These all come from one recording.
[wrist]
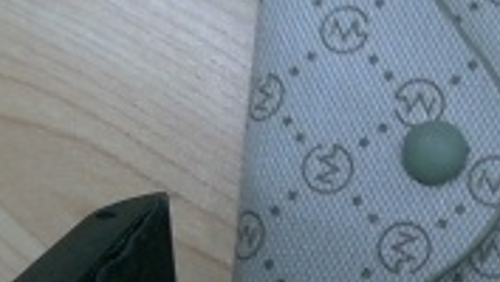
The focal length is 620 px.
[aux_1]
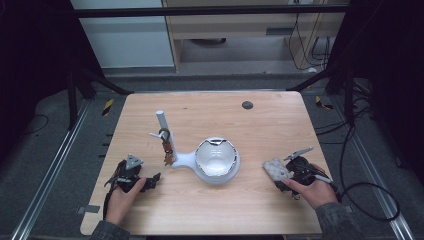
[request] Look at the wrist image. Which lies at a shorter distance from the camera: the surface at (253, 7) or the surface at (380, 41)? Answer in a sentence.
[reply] Comparing the surface at (253, 7) and the surface at (380, 41), the smaller distance from the camera belongs to the surface at (380, 41).
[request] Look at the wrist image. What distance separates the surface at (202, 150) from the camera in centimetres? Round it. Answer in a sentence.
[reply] The camera depth at the surface at (202, 150) is 13 cm.
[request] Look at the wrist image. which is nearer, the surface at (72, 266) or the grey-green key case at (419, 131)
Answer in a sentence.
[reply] From the camera's viewpoint, the closer of the surface at (72, 266) and the grey-green key case at (419, 131) is the surface at (72, 266).
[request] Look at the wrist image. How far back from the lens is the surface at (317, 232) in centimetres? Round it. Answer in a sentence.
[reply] The camera's distance to the surface at (317, 232) comes out to 10 cm.
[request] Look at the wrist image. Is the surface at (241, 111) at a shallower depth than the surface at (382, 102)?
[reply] no
